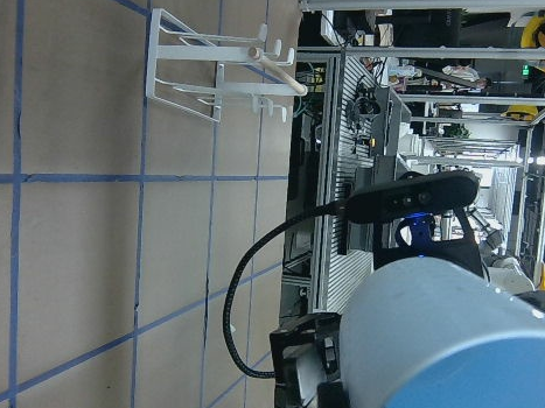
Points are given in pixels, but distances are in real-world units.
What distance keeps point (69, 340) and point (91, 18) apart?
0.41 m

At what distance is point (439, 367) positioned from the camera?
190 mm

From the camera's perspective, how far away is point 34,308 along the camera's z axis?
64.0cm

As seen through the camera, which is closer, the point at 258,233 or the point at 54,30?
the point at 54,30

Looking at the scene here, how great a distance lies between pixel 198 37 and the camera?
89.6 cm

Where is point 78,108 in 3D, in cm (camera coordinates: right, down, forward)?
(-23.7, -11.6, 68.5)

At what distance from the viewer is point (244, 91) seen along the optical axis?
0.96 meters

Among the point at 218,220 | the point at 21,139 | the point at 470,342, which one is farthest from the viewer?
the point at 218,220

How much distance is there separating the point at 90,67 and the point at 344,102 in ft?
4.89

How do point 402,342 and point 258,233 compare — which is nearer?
point 402,342

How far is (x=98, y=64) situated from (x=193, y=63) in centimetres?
25.3

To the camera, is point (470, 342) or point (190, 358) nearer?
point (470, 342)

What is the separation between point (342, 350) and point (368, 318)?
16 millimetres

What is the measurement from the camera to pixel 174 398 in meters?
0.98

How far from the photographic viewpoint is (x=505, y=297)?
15.6 cm

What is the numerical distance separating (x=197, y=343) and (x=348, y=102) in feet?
4.38

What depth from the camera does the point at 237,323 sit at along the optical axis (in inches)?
48.44

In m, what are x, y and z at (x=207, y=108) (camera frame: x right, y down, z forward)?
(-0.119, -0.174, 1.010)

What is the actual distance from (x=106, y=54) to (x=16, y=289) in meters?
0.32

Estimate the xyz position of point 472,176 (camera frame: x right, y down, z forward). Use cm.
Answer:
(12.9, -1.8, 34.3)

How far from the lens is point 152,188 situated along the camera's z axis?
2.808 ft

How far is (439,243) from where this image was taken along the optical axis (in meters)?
0.36

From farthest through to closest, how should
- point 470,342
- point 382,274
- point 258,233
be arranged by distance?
point 258,233 > point 382,274 > point 470,342
